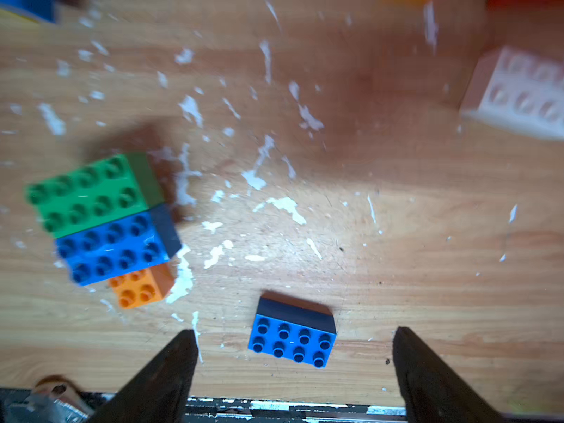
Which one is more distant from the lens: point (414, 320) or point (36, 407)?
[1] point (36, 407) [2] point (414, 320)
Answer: 1
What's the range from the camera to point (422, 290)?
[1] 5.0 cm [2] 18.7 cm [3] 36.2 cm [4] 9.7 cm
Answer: 2
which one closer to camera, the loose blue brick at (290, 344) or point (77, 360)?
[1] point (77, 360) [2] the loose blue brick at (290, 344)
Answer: 2
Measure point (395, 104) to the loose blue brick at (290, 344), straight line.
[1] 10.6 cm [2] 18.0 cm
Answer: 2
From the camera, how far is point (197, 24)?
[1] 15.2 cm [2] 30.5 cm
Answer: 1
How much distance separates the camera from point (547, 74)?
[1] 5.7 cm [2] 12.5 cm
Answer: 2
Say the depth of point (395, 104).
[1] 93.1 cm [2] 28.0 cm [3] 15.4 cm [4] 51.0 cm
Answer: 3
